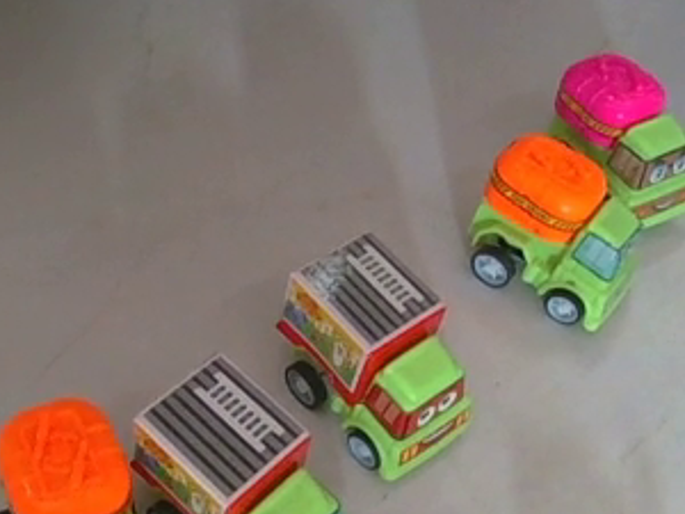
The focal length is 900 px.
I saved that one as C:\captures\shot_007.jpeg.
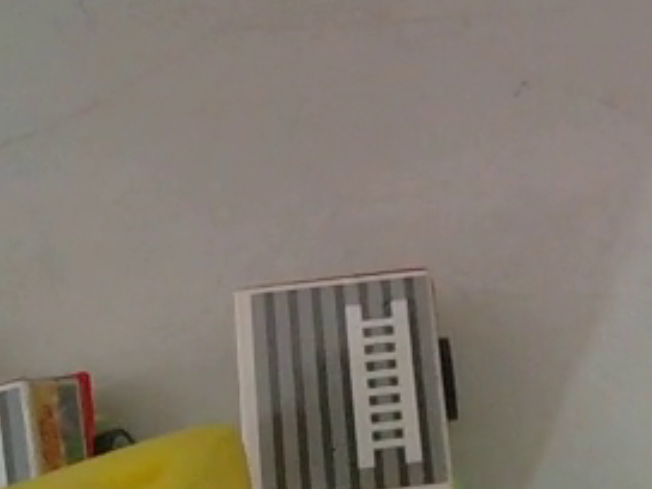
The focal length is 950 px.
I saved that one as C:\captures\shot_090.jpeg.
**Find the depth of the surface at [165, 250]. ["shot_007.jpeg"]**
26.1 centimeters

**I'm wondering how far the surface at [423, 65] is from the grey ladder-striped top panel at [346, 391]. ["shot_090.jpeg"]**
6.8 centimeters

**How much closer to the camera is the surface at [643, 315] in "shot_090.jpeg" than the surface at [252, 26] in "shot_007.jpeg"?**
17.7 centimeters

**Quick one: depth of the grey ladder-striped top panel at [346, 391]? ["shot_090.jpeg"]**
12.3 centimeters

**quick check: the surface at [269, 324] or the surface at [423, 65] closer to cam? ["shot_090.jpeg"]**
the surface at [269, 324]

